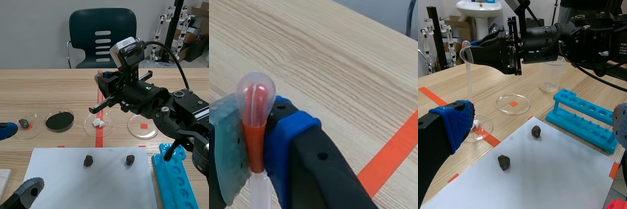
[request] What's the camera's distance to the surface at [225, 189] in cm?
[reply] 11
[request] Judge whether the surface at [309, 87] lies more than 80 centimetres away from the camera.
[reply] no
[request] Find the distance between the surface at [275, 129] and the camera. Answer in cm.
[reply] 10
